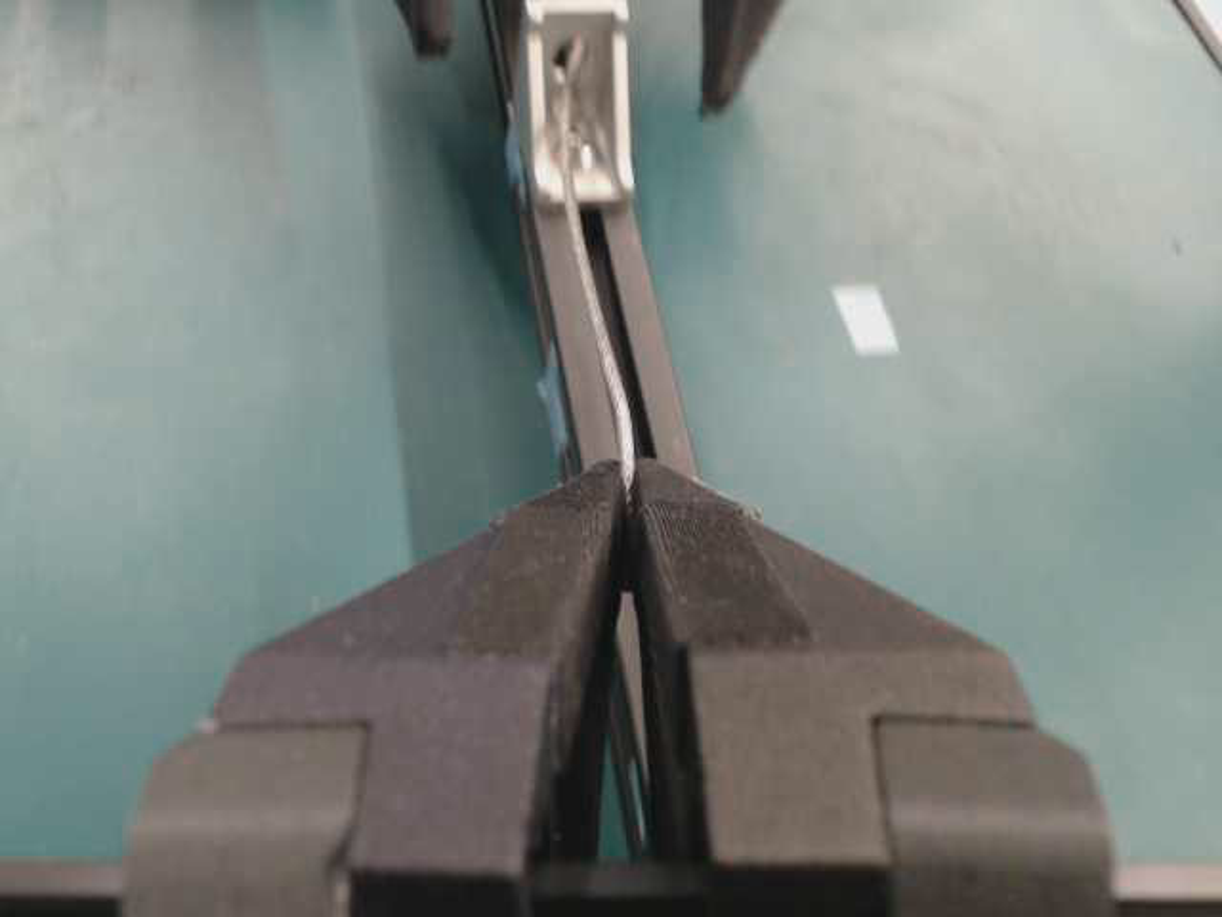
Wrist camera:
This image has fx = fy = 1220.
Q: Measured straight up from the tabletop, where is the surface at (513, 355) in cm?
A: It's 0.0 cm up.
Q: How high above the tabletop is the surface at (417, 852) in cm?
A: It's 14.6 cm up.
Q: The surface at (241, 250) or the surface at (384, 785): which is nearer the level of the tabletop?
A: It's the surface at (241, 250).
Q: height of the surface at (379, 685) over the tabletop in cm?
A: Its height is 14.1 cm.
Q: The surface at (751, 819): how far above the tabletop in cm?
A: Its height is 14.6 cm.
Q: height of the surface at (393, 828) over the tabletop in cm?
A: It's 14.5 cm up.
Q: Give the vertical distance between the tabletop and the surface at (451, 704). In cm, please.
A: It's 14.3 cm up.
